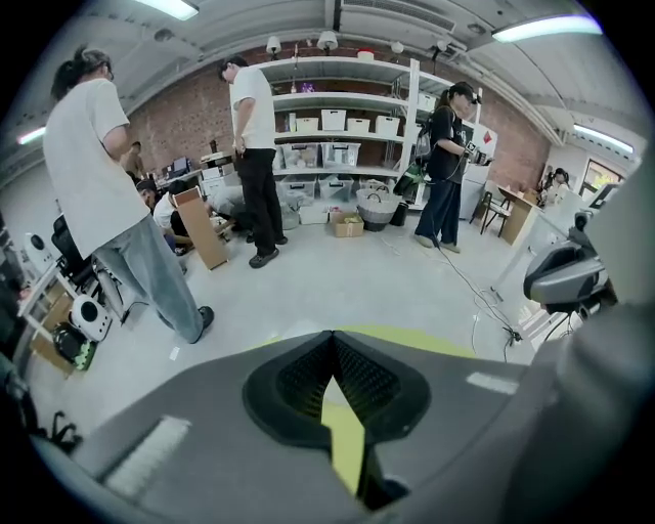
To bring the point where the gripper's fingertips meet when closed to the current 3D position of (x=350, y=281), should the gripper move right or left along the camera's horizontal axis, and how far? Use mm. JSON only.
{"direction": "right", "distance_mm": 152}

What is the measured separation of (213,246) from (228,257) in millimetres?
225

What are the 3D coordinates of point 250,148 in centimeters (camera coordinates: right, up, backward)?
(-52.2, 74.1, -83.6)

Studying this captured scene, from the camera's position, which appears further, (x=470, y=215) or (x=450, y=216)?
(x=470, y=215)

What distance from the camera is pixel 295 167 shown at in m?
1.608

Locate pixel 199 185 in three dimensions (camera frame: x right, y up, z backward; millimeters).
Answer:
(-2156, 1234, -1981)

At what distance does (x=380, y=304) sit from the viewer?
3.159 feet

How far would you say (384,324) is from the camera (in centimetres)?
85.2

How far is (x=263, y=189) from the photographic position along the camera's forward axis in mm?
1103

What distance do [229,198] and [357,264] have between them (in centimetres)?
129.8

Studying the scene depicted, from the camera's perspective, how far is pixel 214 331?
77.9 centimetres

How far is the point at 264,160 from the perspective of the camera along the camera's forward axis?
93.5cm

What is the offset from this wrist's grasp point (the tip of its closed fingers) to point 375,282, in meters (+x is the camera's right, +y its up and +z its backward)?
(0.334, -0.118, -0.993)

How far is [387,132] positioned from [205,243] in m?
2.145

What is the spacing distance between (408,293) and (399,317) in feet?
0.748

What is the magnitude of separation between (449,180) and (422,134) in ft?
1.587

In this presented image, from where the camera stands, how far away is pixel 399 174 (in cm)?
162.6

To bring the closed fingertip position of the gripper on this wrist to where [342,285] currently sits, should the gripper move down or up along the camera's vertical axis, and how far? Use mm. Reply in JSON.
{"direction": "down", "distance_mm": 128}

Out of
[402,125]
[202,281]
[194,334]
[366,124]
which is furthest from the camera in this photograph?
[402,125]

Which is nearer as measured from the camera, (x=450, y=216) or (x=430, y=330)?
(x=430, y=330)

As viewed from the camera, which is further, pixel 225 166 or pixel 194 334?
pixel 225 166

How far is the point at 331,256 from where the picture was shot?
1.335m

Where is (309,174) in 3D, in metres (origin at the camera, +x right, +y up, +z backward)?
(-0.233, 1.047, -1.747)

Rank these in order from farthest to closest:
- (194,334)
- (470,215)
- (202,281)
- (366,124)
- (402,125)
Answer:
(470,215), (402,125), (366,124), (202,281), (194,334)

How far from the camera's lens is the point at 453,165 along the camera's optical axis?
101.5cm

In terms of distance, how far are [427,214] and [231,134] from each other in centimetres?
281.9

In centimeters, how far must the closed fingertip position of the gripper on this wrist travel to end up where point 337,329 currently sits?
80.4
